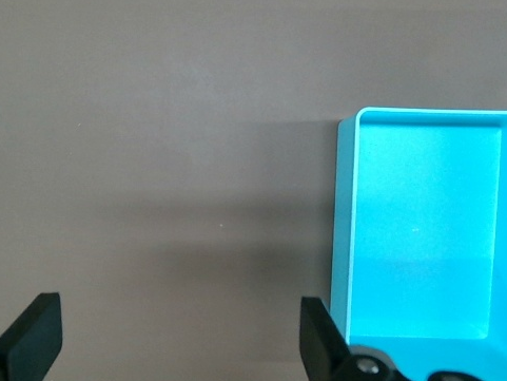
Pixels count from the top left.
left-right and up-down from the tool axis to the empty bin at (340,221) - right: 18 centimeters; down: 6 centimeters
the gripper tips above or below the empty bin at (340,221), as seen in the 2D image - below
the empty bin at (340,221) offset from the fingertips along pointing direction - 35 centimeters
